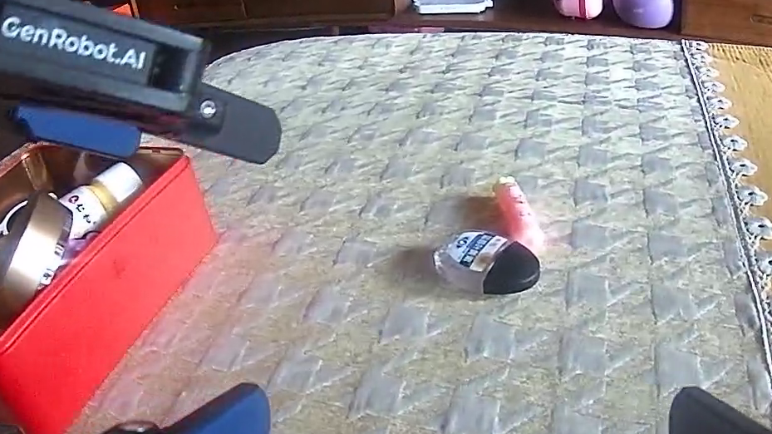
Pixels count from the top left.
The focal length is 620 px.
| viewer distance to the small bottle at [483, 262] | 307 mm. |
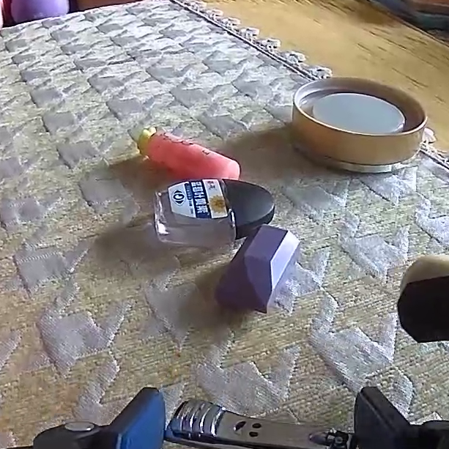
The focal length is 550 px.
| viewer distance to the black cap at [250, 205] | 237 mm. |
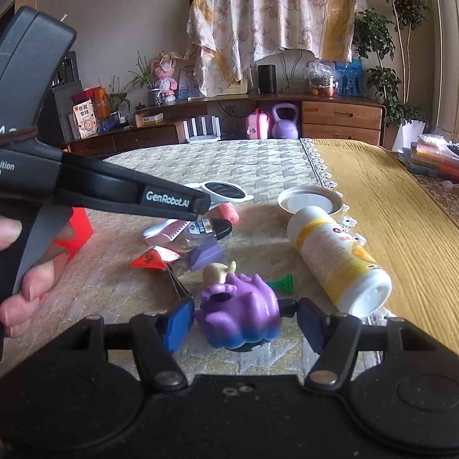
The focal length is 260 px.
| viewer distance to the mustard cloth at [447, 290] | 192 mm. |
